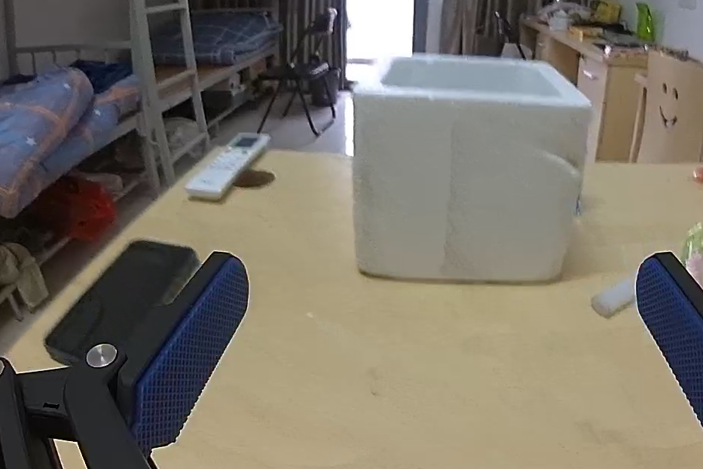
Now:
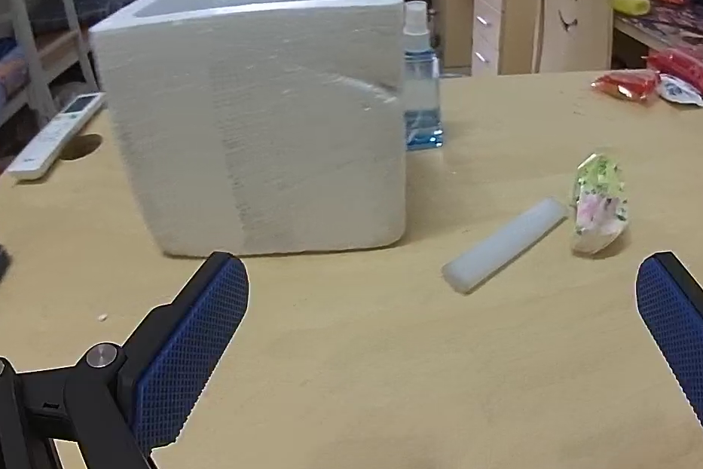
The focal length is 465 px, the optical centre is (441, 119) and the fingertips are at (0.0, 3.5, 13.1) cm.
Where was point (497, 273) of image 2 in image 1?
[628, 306]
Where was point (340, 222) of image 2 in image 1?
[517, 261]
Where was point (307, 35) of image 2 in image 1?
[526, 120]
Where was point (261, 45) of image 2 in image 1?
[492, 123]
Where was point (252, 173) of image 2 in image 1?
[463, 216]
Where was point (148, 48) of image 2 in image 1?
[403, 114]
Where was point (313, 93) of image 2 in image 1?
[523, 162]
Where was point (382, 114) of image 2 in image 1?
[567, 184]
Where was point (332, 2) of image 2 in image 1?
[545, 99]
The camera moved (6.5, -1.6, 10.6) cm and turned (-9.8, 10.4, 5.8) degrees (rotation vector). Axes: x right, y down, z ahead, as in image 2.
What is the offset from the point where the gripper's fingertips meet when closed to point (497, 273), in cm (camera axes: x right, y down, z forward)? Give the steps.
In image 1: (628, 306)
Lens distortion: too large to triangulate
Depth by eye: about 27.5 cm
Right of the camera: about 3.5 cm
Down from the camera: about 9.5 cm
Offset = (right, down, depth) - fingertips = (3.5, 9.5, 27.5) - (0.0, 3.5, 13.1) = (3.5, 6.0, 14.4) cm
Is that point where the fingertips would close? no
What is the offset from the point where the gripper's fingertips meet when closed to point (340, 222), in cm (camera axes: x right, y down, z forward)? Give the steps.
In image 1: (517, 261)
Lens distortion: too large to triangulate
Depth by eye: about 27.8 cm
Right of the camera: about -6.2 cm
Down from the camera: about 6.4 cm
Offset = (right, down, depth) - fingertips = (-6.2, 6.4, 27.8) - (0.0, 3.5, 13.1) = (-6.2, 2.9, 14.7) cm
Is that point where the fingertips would close? no
